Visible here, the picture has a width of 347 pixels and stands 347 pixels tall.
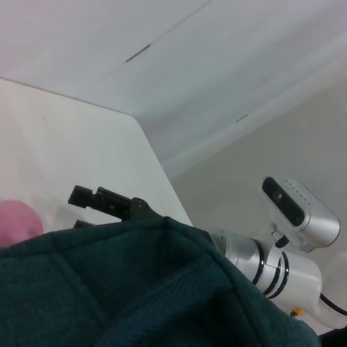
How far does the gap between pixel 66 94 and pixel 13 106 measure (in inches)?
5.30

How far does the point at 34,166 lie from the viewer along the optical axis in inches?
19.59

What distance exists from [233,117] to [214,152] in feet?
1.09

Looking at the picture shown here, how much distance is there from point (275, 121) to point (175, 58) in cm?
86.6

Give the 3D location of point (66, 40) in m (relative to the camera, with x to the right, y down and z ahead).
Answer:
(-0.125, -0.155, 0.517)

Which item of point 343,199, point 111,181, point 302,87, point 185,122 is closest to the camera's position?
point 111,181

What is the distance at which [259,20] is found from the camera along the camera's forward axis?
2.299ft

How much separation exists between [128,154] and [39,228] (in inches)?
14.84

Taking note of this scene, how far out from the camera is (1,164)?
449mm

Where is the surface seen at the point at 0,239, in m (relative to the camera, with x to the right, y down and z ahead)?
(-0.139, 0.053, 0.358)

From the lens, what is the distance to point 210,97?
3.139ft

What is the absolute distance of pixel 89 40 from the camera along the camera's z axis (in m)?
0.54

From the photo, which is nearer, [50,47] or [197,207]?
[50,47]

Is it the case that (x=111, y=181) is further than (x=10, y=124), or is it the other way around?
(x=111, y=181)

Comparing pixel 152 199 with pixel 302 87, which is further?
pixel 302 87

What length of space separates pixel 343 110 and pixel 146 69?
37.92 inches

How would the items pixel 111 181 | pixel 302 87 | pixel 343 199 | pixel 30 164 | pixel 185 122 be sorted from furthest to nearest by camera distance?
pixel 343 199
pixel 302 87
pixel 185 122
pixel 111 181
pixel 30 164

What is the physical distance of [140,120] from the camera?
0.90 meters

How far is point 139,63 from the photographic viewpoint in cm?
66.0

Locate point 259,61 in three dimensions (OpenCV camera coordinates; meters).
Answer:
(0.173, -0.224, 0.886)

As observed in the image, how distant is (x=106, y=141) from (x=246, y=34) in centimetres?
28.9

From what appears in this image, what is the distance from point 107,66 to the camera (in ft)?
2.04

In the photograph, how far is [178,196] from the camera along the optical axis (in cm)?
159.2
